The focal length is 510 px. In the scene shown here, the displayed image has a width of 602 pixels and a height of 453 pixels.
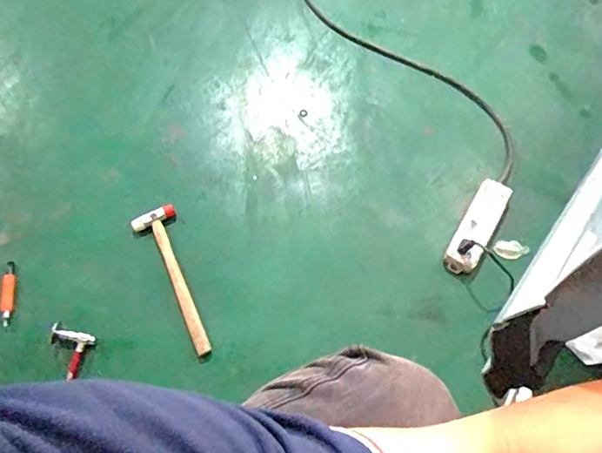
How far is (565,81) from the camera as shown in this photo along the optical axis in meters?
1.00

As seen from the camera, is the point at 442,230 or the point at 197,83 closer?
the point at 442,230

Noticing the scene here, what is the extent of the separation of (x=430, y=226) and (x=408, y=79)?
0.31 m

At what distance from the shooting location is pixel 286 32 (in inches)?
40.52

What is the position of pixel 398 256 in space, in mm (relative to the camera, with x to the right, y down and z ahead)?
(170, 52, 879)

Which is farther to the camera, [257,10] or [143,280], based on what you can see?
[257,10]

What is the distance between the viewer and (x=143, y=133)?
0.96 metres

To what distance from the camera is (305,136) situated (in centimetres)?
94.9

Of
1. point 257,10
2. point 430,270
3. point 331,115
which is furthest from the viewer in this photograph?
point 257,10

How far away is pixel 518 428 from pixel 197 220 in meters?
0.69

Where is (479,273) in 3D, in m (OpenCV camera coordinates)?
(0.299, 0.079, 0.845)

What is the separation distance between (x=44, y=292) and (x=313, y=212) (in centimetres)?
50.7

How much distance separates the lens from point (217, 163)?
941 mm

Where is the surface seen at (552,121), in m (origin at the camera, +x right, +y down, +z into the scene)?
(0.484, -0.202, 0.972)

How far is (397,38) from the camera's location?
3.424 ft

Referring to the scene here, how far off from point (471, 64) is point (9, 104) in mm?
935

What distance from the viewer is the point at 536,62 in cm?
102.0

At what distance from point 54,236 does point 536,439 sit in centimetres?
89.2

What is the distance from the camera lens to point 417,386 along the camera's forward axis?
361 millimetres

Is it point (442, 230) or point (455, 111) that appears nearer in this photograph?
point (442, 230)

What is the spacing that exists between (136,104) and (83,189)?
199 millimetres

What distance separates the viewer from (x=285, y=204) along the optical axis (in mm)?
915

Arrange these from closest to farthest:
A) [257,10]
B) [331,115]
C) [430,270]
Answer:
[430,270]
[331,115]
[257,10]
